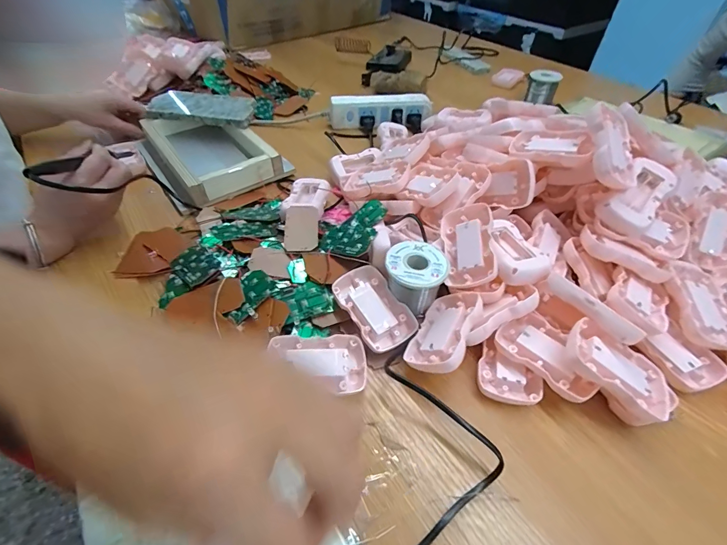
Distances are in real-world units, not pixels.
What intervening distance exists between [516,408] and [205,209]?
1.427 feet

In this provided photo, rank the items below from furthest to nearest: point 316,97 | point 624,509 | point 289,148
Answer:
1. point 316,97
2. point 289,148
3. point 624,509

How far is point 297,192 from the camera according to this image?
19.09 inches

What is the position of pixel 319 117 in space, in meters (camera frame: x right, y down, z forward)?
(-0.086, -0.303, 0.697)

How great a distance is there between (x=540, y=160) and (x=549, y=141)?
0.110 feet

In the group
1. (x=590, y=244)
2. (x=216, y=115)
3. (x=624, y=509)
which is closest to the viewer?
(x=624, y=509)

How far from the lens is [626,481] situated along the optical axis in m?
0.282

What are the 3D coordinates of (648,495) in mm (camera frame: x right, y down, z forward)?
(219, 172, 275)

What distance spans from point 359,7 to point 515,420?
1.372 meters

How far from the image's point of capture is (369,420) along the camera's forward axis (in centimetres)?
30.5

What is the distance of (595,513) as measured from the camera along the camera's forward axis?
0.266 metres

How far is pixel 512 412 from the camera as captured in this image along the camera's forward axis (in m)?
0.314

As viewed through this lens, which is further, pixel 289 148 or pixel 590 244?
pixel 289 148

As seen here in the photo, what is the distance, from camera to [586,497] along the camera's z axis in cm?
27.3

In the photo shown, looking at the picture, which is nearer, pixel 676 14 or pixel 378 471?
pixel 378 471

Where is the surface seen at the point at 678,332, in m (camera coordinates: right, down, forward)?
(0.314, 0.060, 0.356)

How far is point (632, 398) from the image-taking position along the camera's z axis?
0.283m

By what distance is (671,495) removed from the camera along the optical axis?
0.902 ft

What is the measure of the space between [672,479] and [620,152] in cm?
30.2

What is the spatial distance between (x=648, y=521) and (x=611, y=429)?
0.213 ft

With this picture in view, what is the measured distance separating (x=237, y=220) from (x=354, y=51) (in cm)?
77.6

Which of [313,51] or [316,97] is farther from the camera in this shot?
[313,51]

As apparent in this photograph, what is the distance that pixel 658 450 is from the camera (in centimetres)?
29.7
